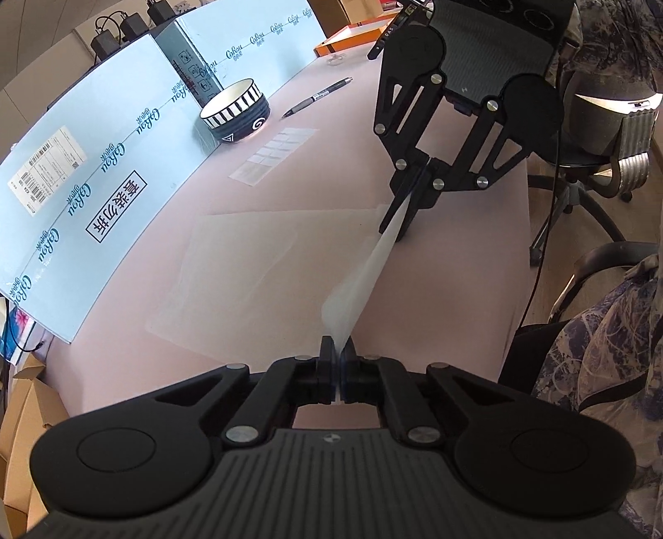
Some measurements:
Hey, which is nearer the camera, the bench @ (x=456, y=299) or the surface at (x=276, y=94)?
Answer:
bench @ (x=456, y=299)
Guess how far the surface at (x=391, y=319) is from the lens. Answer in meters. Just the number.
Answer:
0.180
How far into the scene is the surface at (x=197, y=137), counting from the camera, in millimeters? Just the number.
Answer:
495
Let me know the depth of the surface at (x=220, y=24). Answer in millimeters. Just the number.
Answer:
463
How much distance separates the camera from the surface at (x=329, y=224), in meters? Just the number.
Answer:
0.252
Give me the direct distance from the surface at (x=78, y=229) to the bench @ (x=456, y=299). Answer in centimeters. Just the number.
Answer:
50.7
